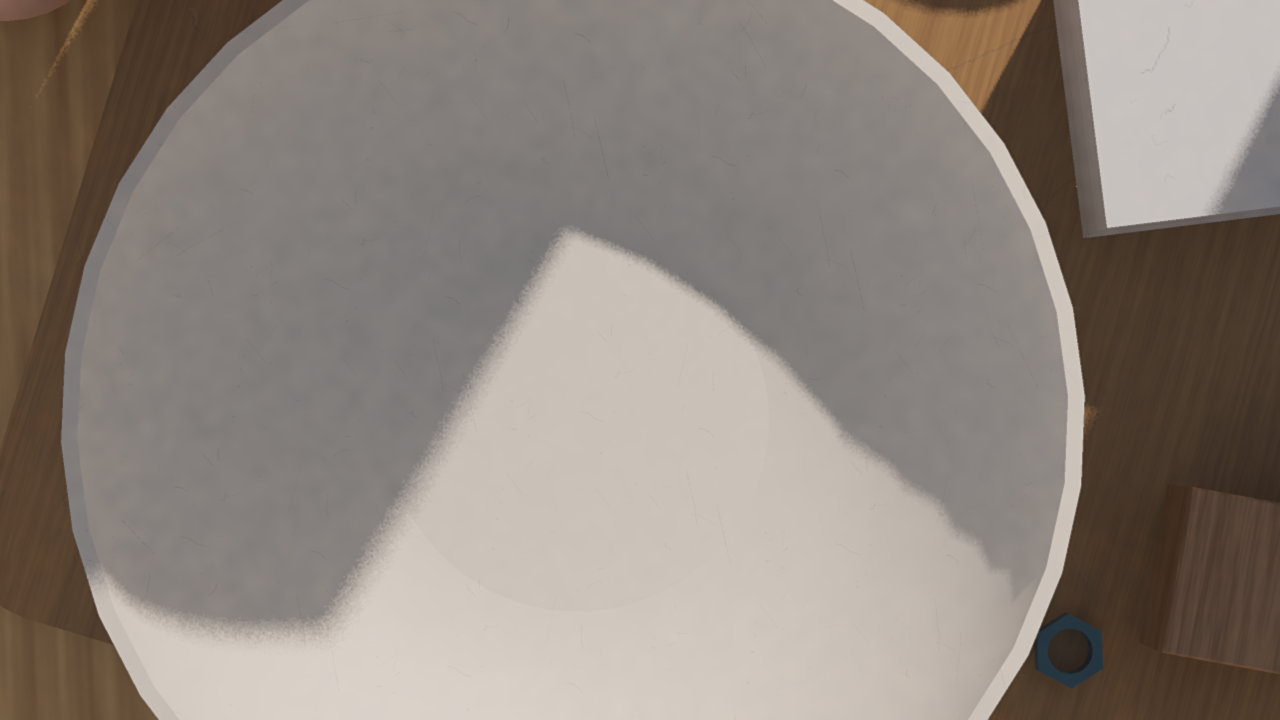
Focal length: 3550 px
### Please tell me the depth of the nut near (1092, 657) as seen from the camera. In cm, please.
70.3

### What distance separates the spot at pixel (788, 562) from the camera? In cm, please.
70.5

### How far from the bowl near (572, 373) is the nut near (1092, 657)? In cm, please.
11.7

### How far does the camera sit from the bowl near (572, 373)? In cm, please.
70.7

